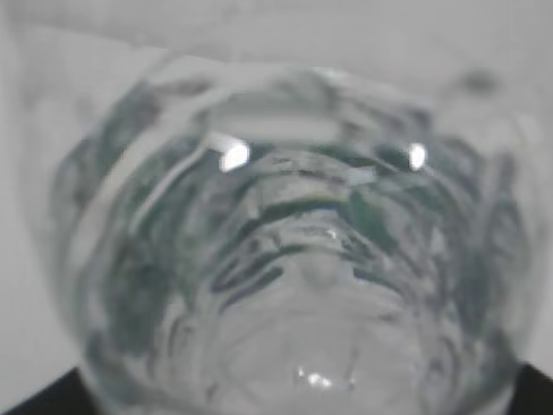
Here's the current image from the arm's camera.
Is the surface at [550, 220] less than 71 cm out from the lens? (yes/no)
yes
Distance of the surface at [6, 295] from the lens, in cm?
27.5 cm
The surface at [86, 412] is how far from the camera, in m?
0.072 m
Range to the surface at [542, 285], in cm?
28.2 cm
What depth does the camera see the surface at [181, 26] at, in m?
0.365 m
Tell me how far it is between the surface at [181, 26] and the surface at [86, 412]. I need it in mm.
329 mm
